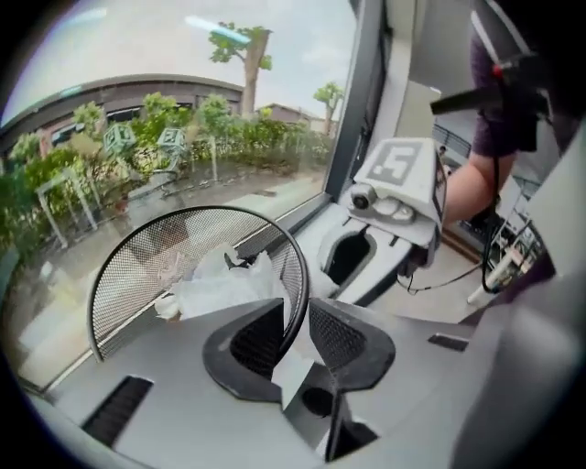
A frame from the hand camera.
Q1. How distant is the point at [374, 254] from the point at [399, 160] in centimeters?
A1. 9.2 centimeters.

Q2. camera to the point at [399, 160] distance pls
Use centimeters.
A2. 10.3 centimeters.

Q3. Depth reading at the point at [382, 144] in centimeters?
A3. 12.9 centimeters.

Q4. Okay, the point at [383, 240] versus the point at [344, 266]: which one's closer to the camera?
A4. The point at [383, 240].

Q5. Give me the depth of the point at [300, 220]. Use centimeters.
A5. 56.2 centimeters.

Q6. If you measured straight from the point at [361, 256] to the point at [383, 240] with a ruler, what would you get in centimeters?
A6. 4.1 centimeters.

Q7. The point at [361, 256] farther than the point at [374, 254] by in centimeters?
A7. 3.7 centimeters.

